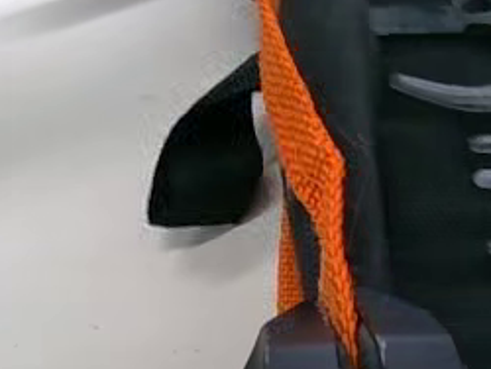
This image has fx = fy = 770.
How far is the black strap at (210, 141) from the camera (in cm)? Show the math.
Real span ~ 1.9 cm
Endpoints: (165, 141), (256, 141)
Span in pixels = 256 - 165 = 91 px
Distance = focal length * real span / span in pixels = 770 * 1.9 / 91 = 16.1 cm
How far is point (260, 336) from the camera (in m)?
0.079
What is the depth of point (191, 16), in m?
0.219
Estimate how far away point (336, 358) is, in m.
0.074
